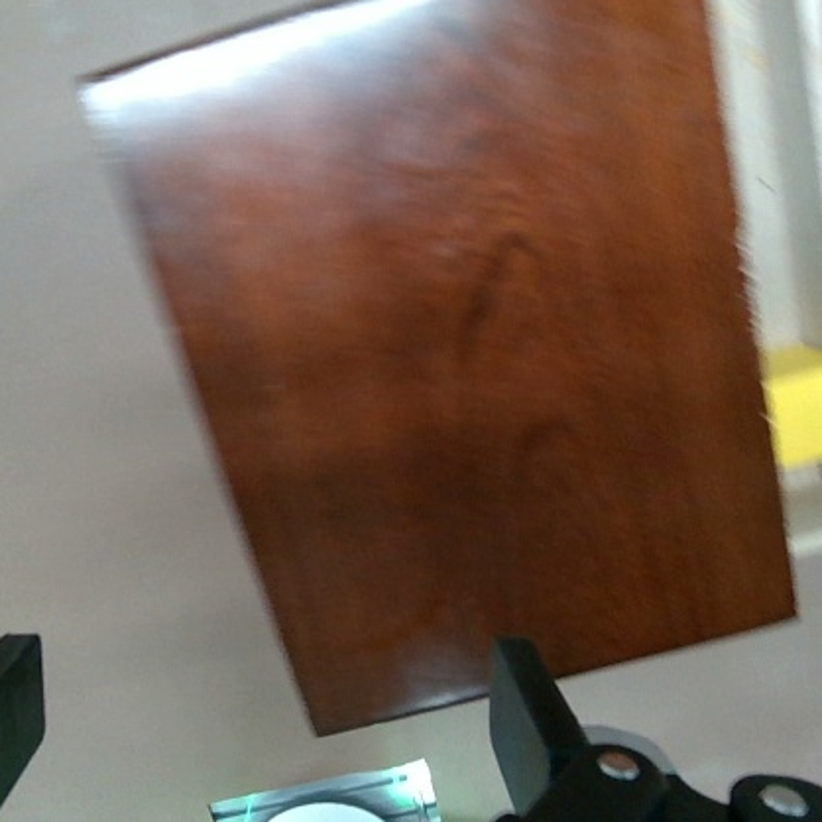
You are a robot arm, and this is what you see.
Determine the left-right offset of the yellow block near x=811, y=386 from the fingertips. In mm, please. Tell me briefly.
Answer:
268 millimeters right, roughly.
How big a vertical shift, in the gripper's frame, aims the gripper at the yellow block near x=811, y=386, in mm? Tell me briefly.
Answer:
31 millimeters up.
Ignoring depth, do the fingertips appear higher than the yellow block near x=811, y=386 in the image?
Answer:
No.
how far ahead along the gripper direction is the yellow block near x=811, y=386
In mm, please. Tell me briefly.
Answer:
235 millimeters more.
